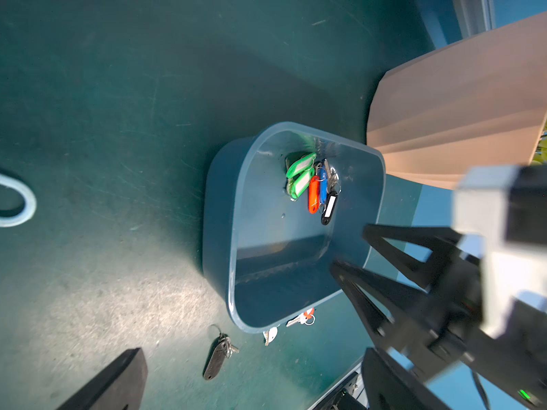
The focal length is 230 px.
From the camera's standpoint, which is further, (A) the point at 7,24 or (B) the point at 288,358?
(B) the point at 288,358

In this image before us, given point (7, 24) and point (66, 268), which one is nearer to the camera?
point (7, 24)

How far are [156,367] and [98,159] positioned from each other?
0.594 ft

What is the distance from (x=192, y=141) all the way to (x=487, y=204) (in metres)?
0.191

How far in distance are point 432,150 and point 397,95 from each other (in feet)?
0.279

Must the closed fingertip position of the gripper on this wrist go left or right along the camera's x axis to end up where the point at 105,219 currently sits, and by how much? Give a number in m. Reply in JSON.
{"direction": "left", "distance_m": 0.111}

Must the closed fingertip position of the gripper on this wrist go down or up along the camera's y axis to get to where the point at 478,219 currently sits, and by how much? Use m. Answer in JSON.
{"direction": "up", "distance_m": 0.048}

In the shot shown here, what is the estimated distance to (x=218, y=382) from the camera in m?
0.263

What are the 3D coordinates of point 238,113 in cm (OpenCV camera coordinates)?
(-3.4, -7.7, 21.2)

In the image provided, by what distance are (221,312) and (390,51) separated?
427 millimetres

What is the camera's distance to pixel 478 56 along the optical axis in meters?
0.281

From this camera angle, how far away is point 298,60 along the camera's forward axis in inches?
9.96

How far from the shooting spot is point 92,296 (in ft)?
0.506

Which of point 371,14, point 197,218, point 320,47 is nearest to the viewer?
point 197,218

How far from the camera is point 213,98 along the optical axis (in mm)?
193

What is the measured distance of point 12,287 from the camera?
123 millimetres

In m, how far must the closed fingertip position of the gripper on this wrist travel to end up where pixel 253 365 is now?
0.262

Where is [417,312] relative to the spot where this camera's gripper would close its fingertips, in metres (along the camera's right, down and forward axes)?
(0.106, 0.014, 0.071)

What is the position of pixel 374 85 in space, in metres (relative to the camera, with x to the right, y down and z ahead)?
(0.151, -0.167, 0.371)

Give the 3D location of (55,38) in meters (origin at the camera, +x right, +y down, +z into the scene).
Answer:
(-0.121, -0.086, 0.122)

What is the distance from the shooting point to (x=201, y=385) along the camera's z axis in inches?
9.61

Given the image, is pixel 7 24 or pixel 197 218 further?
pixel 197 218

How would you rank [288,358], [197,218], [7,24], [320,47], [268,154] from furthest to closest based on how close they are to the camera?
[288,358], [320,47], [268,154], [197,218], [7,24]

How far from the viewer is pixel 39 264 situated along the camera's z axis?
130 mm

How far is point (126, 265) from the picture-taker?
16.7 cm

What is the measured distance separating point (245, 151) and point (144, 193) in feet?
0.278

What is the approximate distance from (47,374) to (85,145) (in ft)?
0.499
